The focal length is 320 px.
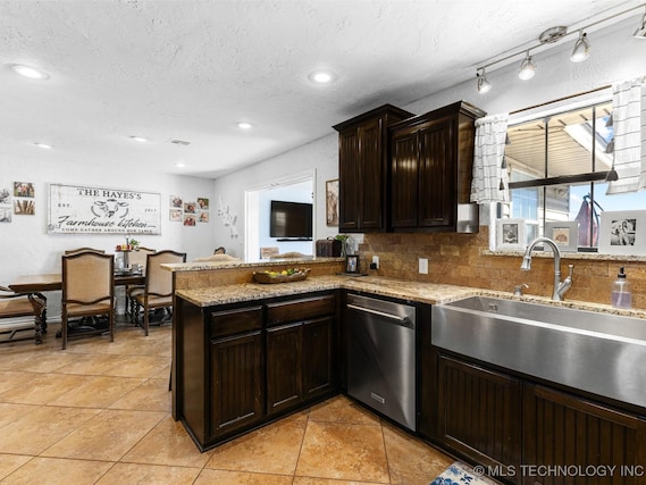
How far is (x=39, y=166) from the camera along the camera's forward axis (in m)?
4.50

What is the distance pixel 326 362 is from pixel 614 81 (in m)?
2.48

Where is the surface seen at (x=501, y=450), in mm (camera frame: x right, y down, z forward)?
(888, 1036, 1631)

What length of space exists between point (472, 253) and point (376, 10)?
5.57ft

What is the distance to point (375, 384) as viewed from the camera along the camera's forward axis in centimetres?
224

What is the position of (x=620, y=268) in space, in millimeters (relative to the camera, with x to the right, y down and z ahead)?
(1587, 140, 1758)

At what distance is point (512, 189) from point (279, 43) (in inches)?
73.9

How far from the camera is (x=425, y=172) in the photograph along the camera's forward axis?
2.36 meters

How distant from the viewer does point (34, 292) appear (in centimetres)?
372

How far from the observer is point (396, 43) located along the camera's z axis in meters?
1.96

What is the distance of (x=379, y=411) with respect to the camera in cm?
224

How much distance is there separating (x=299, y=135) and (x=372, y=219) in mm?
1600

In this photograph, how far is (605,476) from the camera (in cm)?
132

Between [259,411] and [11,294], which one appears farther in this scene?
[11,294]

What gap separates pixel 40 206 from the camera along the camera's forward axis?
4540mm

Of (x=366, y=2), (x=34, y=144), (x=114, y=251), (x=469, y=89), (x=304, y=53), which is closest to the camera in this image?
(x=366, y=2)

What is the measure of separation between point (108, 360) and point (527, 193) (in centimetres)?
404

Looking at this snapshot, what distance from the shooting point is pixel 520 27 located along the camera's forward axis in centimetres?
183

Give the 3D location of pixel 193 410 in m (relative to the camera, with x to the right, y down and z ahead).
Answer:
(-0.80, 1.04, 1.99)

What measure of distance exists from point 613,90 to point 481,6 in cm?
86

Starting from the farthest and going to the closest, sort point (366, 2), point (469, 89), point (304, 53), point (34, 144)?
point (34, 144) > point (469, 89) > point (304, 53) > point (366, 2)

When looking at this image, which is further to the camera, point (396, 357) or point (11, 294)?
point (11, 294)

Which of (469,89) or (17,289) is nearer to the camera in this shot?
(469,89)
